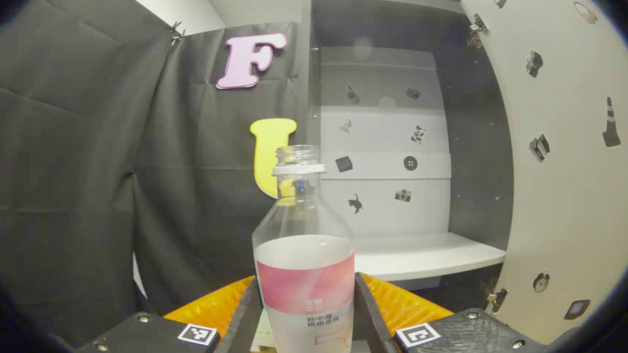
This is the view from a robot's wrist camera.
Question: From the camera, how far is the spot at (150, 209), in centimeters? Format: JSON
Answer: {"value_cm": 81.2}

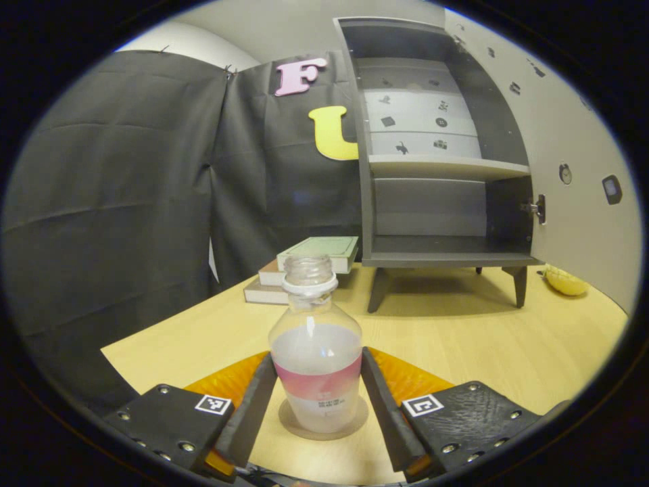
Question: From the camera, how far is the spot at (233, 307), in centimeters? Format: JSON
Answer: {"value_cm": 49.9}

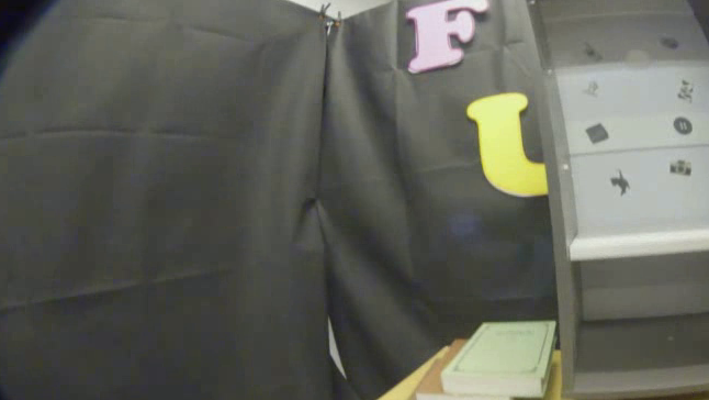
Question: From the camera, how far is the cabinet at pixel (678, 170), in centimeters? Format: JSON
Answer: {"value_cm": 45.8}

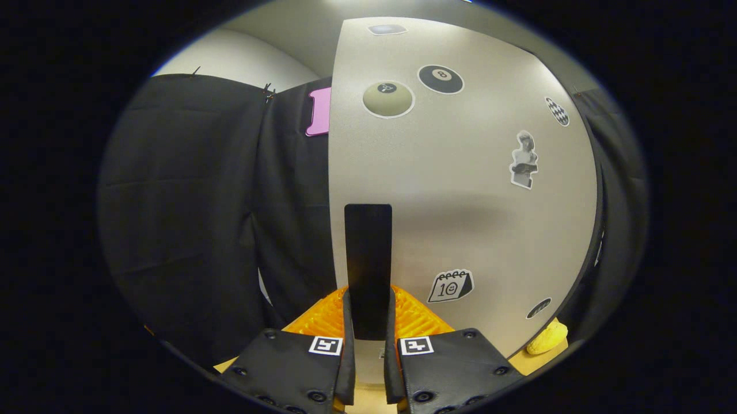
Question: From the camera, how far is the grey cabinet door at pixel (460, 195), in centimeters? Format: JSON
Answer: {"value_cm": 13.3}

